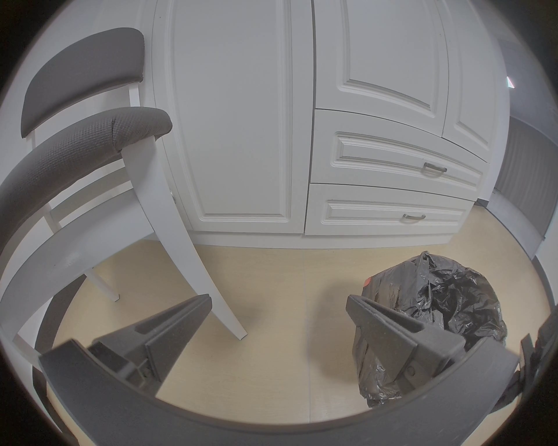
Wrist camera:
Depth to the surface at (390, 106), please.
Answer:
24.8 cm
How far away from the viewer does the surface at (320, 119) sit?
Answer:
28.9 cm
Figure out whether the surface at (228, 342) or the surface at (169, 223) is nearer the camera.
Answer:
The surface at (169, 223)
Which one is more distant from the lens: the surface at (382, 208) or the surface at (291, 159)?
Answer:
The surface at (382, 208)
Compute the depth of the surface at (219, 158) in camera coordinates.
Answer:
35.7 cm
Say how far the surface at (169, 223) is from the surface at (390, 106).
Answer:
47.3 cm
